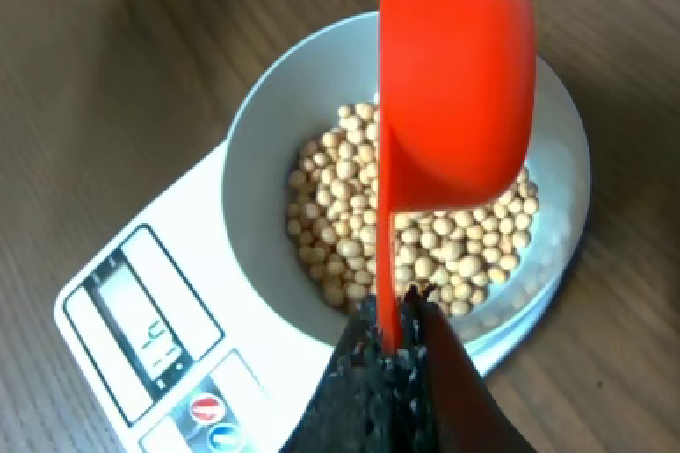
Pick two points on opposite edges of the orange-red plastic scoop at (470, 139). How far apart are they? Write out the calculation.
Real size ~ 2.7 cm
Edge pixels: (379, 138), (527, 140)
Size in pixels = sqrt((527 - 379)**2 + (140 - 138)**2) = 148 px
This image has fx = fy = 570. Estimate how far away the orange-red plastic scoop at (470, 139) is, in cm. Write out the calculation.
Distance = focal length * real size / size in pixels = 570 * 2.7 / 148 = 10.4 cm
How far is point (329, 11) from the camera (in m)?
0.317
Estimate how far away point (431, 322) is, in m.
0.084
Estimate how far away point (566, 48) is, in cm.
28.4
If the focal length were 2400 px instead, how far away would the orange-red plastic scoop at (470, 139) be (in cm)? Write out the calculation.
Distance = focal length * real size / size in pixels = 2400 * 2.7 / 148 = 43.8 cm
